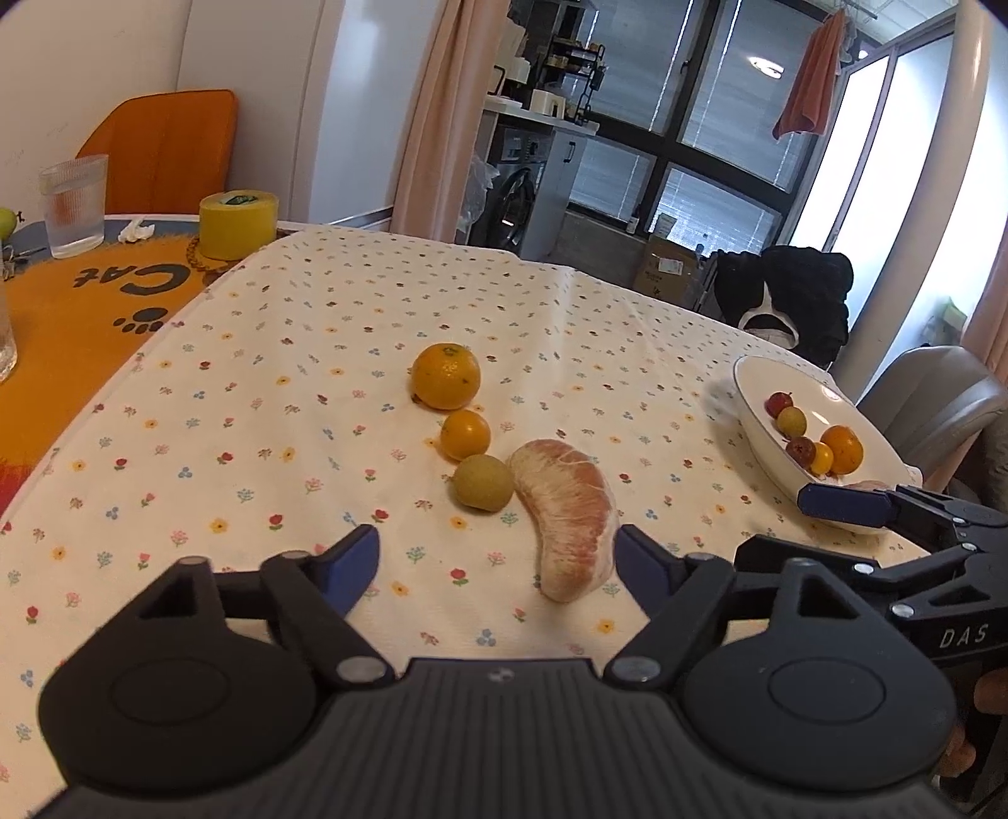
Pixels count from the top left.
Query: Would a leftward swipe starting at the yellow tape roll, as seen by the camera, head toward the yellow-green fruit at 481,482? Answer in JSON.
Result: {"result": "no"}
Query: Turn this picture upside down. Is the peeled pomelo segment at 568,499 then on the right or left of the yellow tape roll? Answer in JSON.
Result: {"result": "left"}
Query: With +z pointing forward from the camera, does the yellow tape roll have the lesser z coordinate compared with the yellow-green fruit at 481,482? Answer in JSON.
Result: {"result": "no"}
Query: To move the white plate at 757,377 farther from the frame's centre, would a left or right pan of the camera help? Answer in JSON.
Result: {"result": "left"}
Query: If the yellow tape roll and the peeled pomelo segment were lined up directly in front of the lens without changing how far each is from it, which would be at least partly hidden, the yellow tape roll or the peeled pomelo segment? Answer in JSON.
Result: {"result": "the yellow tape roll"}
